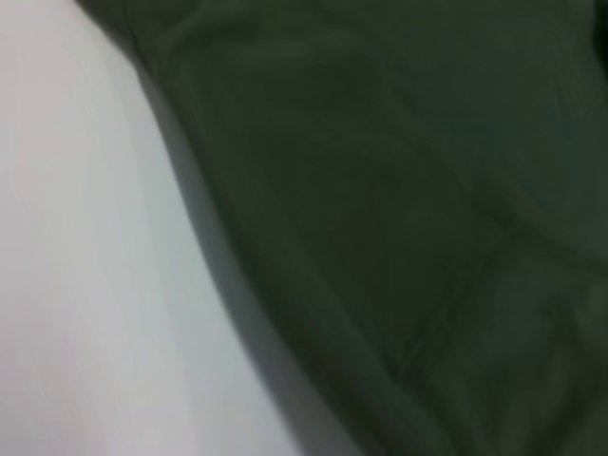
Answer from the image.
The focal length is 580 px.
Give me the direct distance from the point at (x=592, y=183) to the shirt @ (x=409, y=238). [centimetres]

14.5 cm

Which is closest to the camera between the point at (x=240, y=421) and the shirt @ (x=409, y=238)?

The point at (x=240, y=421)

Which of these two is further from the camera: the point at (x=258, y=329), the point at (x=543, y=409)?

The point at (x=543, y=409)

How far is the point at (x=349, y=261) from where the picture was taken, in centimetres?

25.1 cm

